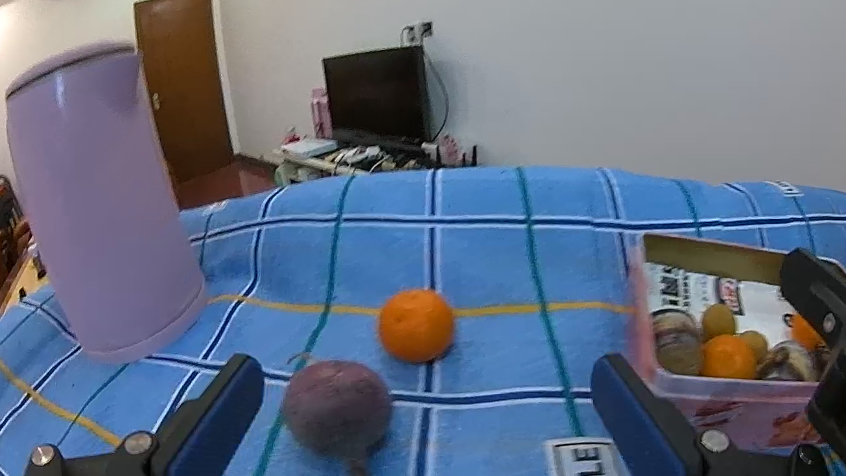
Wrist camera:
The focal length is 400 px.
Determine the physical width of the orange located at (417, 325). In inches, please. Around 1.8 in.
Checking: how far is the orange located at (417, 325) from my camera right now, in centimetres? Around 22.5 cm.
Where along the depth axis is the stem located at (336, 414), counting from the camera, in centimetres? Around 15.5 cm.
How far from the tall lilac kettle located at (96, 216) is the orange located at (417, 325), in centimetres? Around 22.9 cm.
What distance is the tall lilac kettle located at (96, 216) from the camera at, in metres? Around 0.200 m.
